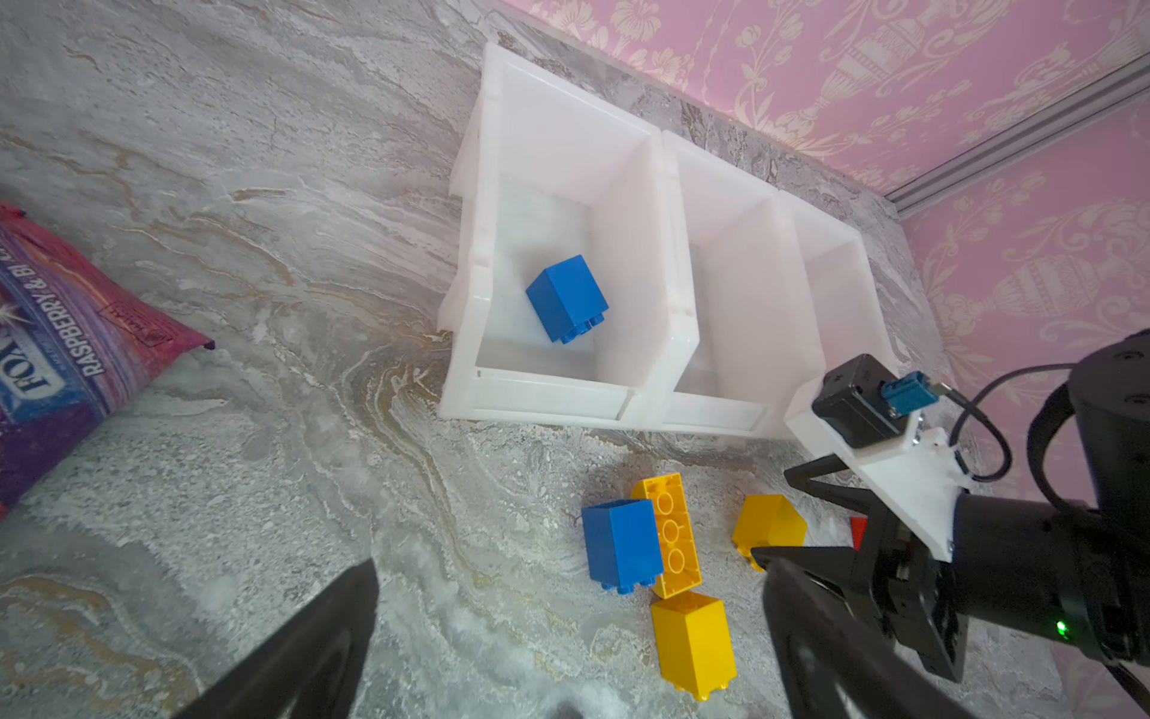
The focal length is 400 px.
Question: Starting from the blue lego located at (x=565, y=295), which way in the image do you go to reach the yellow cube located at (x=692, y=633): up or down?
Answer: Down.

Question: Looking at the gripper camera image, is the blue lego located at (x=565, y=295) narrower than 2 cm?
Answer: No.

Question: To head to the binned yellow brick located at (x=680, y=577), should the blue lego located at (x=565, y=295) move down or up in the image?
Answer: Down.

